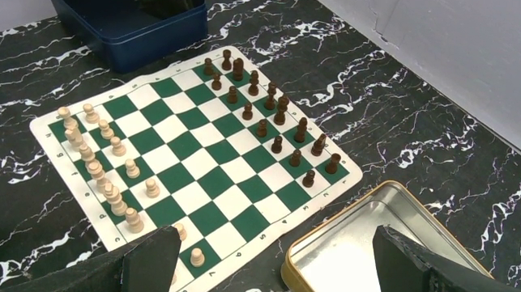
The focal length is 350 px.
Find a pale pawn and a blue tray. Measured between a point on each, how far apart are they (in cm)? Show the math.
Pale pawn: pixel (92, 117), depth ≈ 47.8 cm
Blue tray: pixel (128, 36), depth ≈ 50.0 cm
Gap across the image ≈ 12.7 cm
Depth gap = 50.0 - 47.8 = 2.2 cm
Distance = √(gap across the image² + depth gap²) = √(12.7² + 2.2²) = 12.9 cm
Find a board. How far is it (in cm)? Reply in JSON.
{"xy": [237, 198], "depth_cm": 45.8}
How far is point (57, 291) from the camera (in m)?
0.075
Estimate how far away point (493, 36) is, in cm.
55.7
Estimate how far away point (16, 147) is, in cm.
44.6
